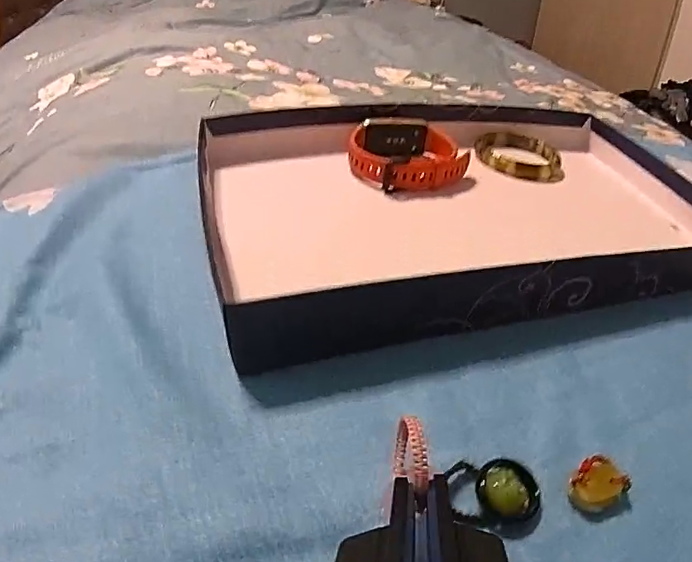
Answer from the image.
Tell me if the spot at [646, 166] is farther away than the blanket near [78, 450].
Yes.
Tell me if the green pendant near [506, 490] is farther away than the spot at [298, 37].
No.
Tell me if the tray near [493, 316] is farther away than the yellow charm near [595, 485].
Yes.
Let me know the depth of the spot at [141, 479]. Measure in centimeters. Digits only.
14.0
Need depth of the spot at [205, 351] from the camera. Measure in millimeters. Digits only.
185
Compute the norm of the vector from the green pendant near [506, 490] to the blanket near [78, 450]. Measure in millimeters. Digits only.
138
